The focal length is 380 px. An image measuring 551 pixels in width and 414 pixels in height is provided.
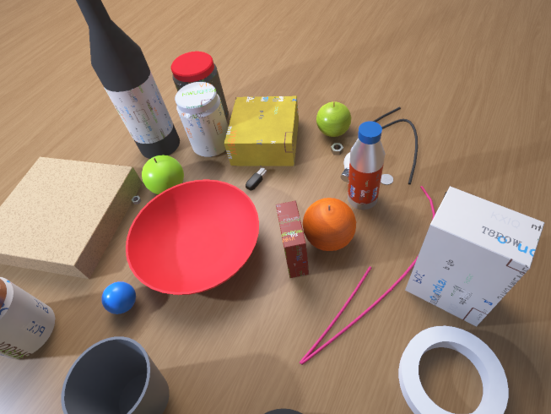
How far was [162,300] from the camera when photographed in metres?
0.54

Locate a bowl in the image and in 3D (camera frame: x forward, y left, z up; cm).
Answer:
[192, 236], at (59.4, 12.8, -4.6)

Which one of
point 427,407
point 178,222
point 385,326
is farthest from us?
point 178,222

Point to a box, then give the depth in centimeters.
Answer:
[472, 255], 37.5 centimeters

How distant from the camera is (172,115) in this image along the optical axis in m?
0.78

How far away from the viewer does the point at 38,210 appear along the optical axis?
0.61m

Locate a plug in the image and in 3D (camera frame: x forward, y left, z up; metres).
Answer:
[256, 179], at (0.638, 0.032, 0.047)

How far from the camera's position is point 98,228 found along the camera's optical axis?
0.58 meters

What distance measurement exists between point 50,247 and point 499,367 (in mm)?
607

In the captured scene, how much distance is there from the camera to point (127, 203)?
2.112 ft

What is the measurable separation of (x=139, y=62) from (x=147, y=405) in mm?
462

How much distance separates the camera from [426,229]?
55.9 centimetres

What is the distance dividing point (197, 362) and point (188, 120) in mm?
367

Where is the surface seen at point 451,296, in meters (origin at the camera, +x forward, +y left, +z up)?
(0.452, -0.212, -0.107)

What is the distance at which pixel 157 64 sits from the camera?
0.90 metres

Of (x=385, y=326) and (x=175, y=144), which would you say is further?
(x=175, y=144)

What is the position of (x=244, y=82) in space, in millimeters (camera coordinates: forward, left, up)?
(821, 67, 269)

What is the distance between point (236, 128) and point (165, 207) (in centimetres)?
17.7

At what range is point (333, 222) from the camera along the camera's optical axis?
0.51 m
